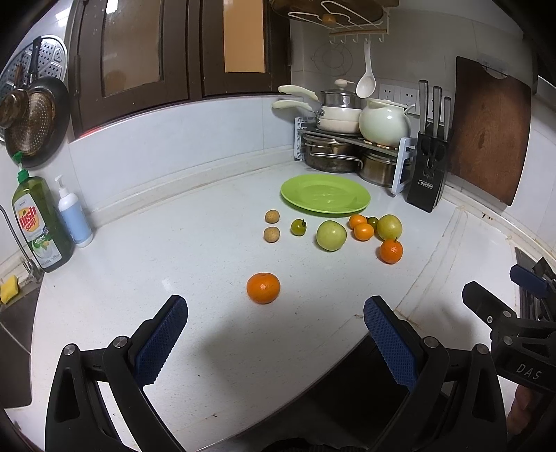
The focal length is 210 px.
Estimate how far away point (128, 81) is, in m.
0.366
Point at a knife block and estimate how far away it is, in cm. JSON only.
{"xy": [431, 151], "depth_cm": 38.2}
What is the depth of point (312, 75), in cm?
61.9
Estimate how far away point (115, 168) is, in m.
0.420
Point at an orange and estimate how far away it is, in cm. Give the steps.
Location: (263, 286)
Endpoints: (246, 288), (280, 288)
Size in the image = 280 - 246 = 34 px
Actual size ~ 4.2 cm
Distance = focal length * actual size / size in the image = 210 * 4.2 / 34 = 25.9 cm
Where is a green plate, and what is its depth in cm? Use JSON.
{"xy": [325, 193], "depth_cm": 52.7}
